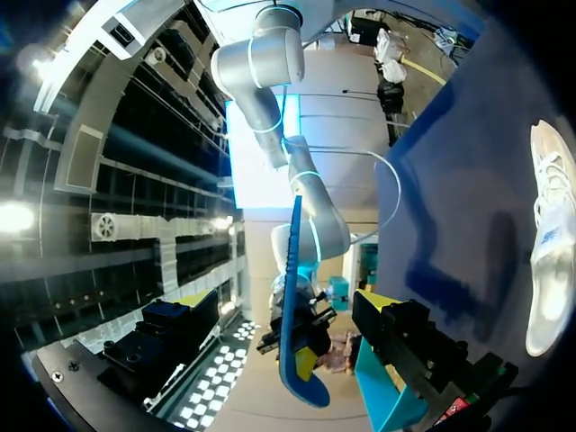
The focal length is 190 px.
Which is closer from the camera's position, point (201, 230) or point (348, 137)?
point (348, 137)

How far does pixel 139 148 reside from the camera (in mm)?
3618

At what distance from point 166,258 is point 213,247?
7.208 ft

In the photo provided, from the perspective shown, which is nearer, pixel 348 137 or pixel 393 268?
pixel 393 268

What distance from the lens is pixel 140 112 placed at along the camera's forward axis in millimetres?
3259

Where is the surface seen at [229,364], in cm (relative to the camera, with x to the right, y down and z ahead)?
(-187.1, 482.2, 481.5)

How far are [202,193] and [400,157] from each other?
259.41 inches

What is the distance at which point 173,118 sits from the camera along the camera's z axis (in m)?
4.39

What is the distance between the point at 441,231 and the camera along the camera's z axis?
38.6 centimetres

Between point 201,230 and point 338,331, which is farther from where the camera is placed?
point 201,230

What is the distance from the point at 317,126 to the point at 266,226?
4.441 ft

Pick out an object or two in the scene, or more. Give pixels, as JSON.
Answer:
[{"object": "insole", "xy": [287, 331]}]

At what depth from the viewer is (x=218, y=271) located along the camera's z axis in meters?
6.70

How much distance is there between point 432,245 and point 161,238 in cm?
588.7

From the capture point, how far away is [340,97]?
1939 mm

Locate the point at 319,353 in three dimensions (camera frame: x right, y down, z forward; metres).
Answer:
(0.059, 0.230, 0.268)

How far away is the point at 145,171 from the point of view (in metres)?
3.97

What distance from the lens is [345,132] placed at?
6.552ft
